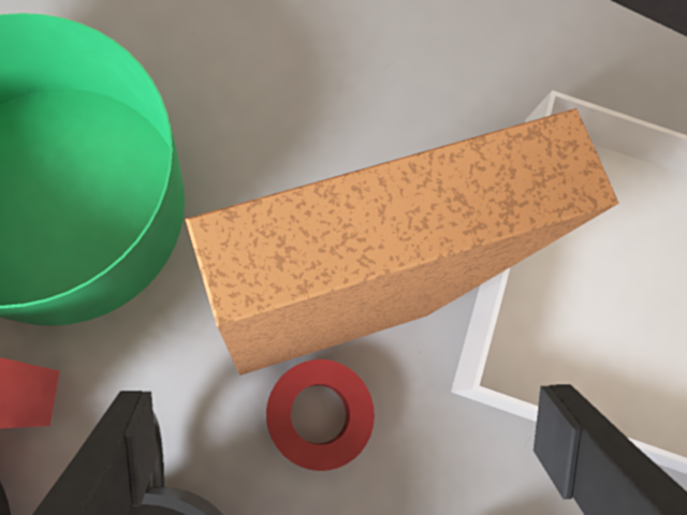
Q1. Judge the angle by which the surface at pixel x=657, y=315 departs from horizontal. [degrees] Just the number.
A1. 0

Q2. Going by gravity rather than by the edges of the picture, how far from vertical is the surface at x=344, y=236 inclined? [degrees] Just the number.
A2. 90

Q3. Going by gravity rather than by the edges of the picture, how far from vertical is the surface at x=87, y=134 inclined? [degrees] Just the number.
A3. 90

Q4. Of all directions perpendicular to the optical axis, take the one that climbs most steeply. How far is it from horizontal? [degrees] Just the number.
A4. 16

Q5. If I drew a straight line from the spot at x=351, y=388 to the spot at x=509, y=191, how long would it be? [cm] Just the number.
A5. 20

